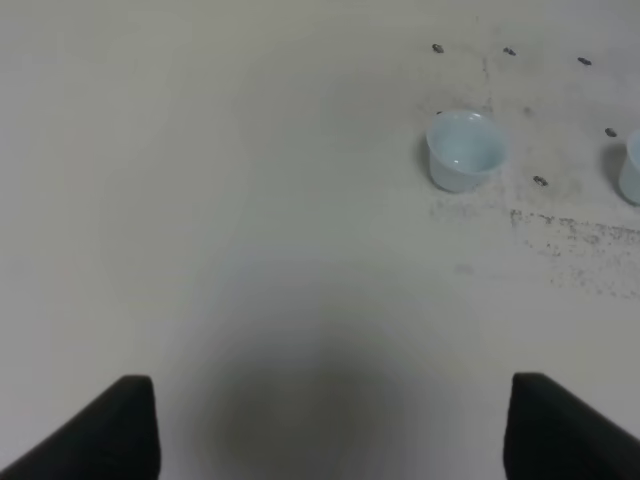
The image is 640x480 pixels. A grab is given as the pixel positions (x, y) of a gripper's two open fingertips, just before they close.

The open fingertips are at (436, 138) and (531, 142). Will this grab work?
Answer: No

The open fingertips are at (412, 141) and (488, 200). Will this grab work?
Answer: Yes

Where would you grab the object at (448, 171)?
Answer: [[407, 143], [511, 184]]

